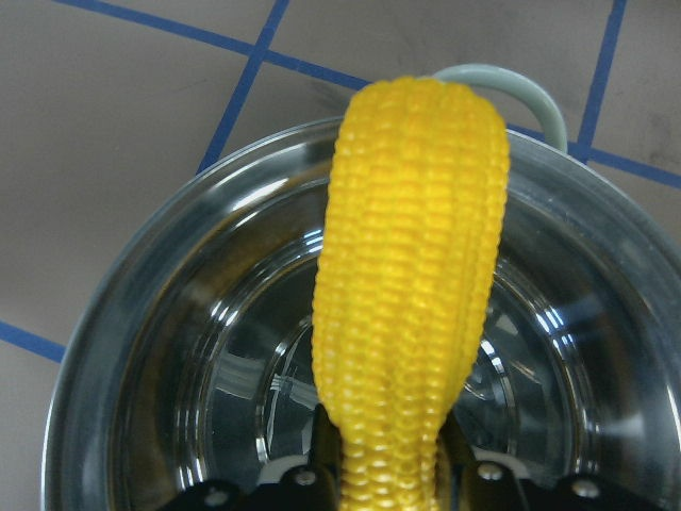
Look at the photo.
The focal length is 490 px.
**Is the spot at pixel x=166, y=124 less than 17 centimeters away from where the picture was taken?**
no

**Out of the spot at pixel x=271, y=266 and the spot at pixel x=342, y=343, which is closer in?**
the spot at pixel x=342, y=343

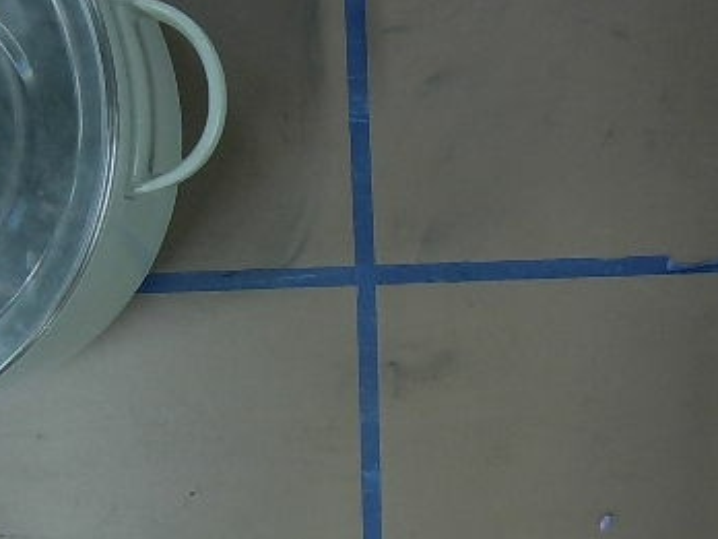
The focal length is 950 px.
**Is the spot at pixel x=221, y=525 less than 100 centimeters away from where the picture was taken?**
yes

